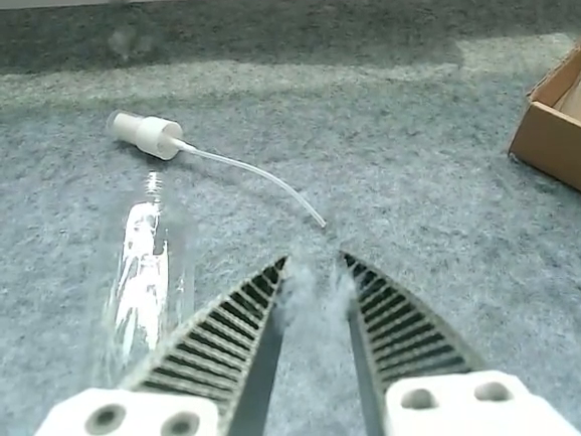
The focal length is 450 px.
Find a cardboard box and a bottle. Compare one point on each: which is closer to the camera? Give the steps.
Cardboard box: at (575, 151), depth ≈ 26.3 cm
Bottle: at (144, 297), depth ≈ 21.3 cm
Comparison: 21.3 < 26.3
Answer: bottle
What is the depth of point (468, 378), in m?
0.080
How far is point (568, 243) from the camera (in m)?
0.250
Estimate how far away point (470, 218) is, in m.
0.258
